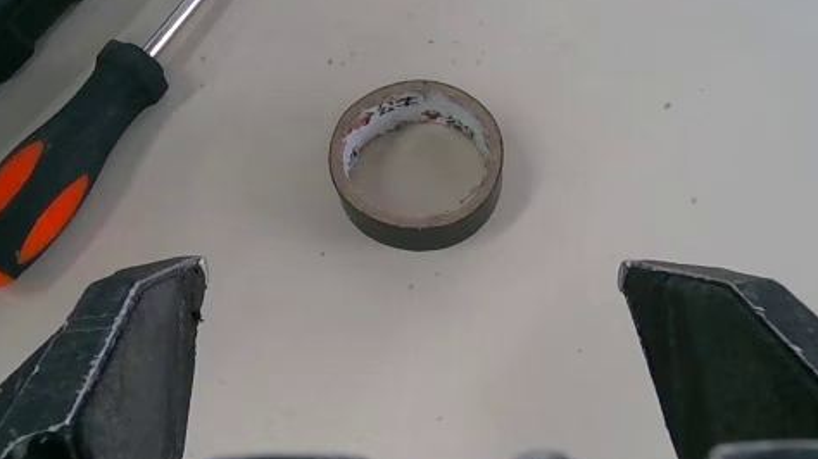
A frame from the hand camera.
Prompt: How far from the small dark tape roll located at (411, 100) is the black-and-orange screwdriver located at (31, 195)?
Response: 12.2 cm

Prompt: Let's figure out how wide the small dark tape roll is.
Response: 5.1 cm

